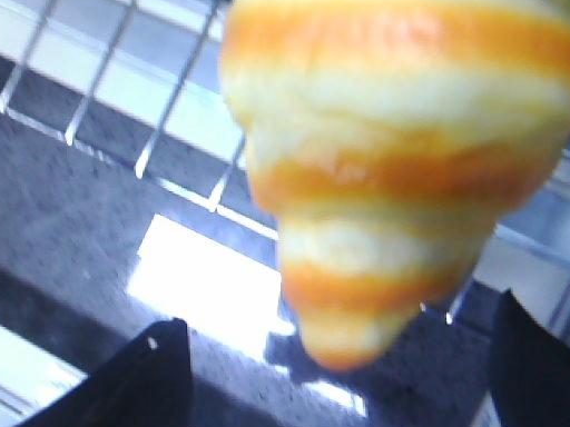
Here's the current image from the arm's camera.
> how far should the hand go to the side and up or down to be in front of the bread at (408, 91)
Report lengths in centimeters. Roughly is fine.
1 cm to the right / 6 cm up
